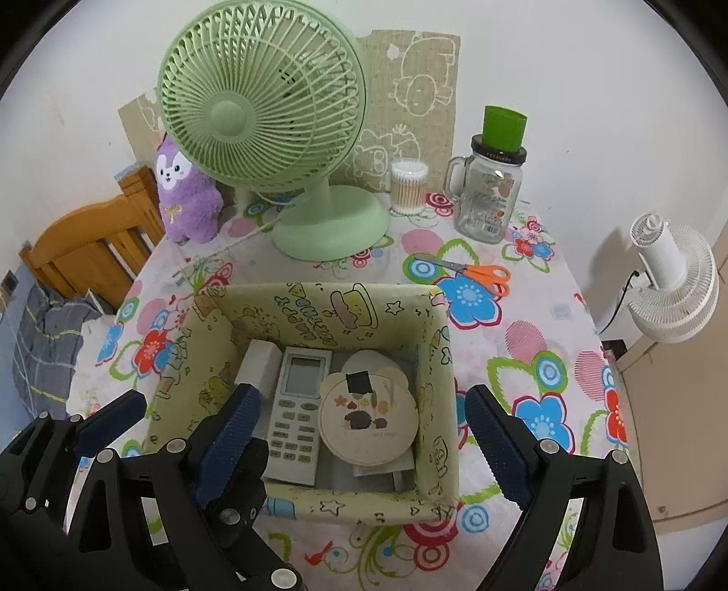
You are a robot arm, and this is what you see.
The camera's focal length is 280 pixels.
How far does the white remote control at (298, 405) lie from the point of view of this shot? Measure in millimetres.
218 mm

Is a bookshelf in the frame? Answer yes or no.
No

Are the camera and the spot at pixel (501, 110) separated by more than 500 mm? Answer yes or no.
No

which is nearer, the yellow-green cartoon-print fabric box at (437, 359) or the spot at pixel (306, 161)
The yellow-green cartoon-print fabric box at (437, 359)

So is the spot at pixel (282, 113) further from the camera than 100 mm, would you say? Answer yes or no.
Yes

